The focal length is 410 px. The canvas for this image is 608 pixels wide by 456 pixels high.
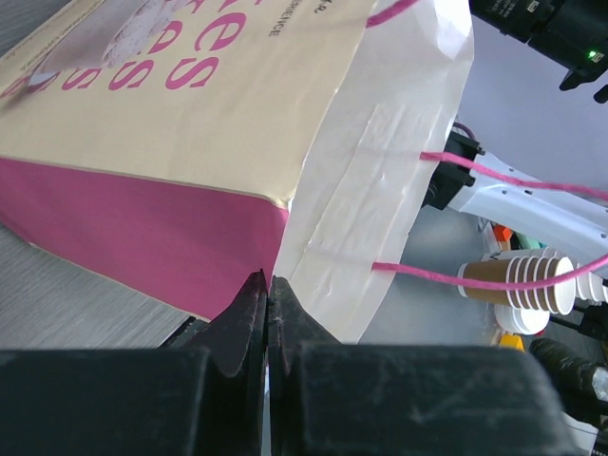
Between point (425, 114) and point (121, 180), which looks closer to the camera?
point (121, 180)

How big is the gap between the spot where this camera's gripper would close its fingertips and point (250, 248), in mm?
25

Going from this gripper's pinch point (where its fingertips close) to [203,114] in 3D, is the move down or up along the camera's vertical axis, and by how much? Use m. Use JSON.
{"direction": "up", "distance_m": 0.056}

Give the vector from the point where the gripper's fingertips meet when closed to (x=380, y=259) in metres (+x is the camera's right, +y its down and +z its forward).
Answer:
(0.057, 0.000, 0.091)

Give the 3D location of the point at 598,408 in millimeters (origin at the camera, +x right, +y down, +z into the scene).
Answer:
(1905, 1172, 2792)

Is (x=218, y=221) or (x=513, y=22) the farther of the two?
(x=513, y=22)

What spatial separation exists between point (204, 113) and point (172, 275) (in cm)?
7.2

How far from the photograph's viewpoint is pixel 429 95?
10.26 inches

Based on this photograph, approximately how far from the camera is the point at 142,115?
14.3 cm

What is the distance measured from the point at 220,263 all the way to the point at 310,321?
5.6 cm

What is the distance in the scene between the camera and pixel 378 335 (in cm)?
60.8

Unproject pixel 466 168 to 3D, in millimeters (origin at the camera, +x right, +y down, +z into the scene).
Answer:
(181, -66, 473)

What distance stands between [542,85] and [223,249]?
71.5 cm

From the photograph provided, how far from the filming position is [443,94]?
26.0 cm

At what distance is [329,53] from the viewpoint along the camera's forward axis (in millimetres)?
134

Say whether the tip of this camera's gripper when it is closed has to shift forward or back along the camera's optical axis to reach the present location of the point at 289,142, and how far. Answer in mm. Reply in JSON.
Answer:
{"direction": "back", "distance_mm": 32}

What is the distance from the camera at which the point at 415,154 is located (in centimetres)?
26.1

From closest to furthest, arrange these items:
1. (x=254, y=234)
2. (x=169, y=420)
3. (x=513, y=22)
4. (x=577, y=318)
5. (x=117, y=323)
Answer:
(x=169, y=420), (x=254, y=234), (x=513, y=22), (x=117, y=323), (x=577, y=318)

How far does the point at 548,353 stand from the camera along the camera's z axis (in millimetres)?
3077

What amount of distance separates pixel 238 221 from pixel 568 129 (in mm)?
745

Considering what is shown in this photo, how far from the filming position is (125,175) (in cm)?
13.0

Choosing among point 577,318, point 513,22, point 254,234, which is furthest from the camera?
point 577,318

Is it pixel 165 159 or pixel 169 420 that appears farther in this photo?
pixel 165 159

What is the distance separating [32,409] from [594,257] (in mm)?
555

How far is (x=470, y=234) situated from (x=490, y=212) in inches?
13.36

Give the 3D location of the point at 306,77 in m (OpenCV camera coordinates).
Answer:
(0.001, -0.047, 0.130)

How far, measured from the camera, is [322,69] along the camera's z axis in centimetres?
13.0
